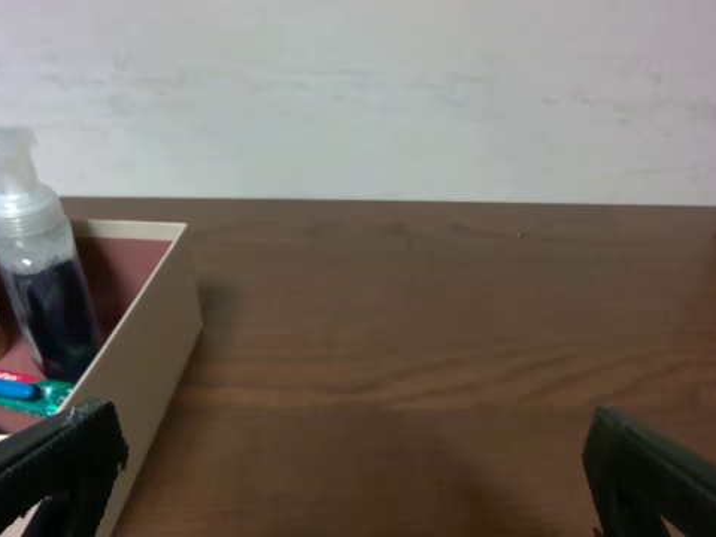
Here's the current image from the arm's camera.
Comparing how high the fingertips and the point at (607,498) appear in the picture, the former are higher.
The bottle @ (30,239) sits 268 mm from the gripper's fingertips.
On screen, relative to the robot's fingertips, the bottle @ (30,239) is higher.
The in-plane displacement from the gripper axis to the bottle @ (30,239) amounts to 187 mm left and 31 mm down.
